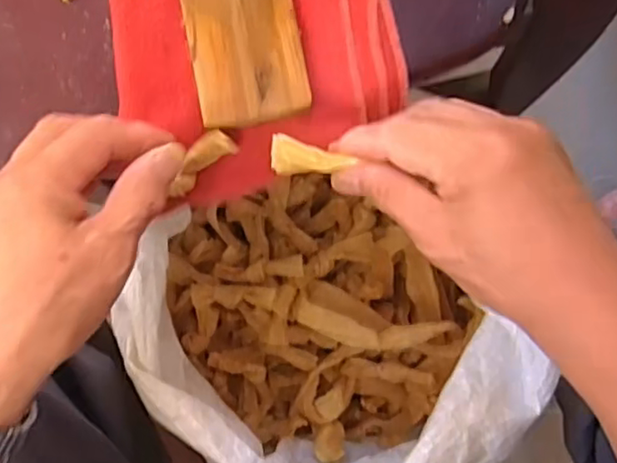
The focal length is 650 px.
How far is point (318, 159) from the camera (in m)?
0.31
